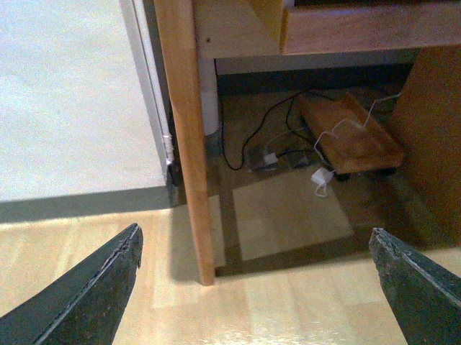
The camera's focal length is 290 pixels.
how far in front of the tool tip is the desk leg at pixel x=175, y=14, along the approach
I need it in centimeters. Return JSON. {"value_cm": 27.1}
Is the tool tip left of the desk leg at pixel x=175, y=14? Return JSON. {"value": false}
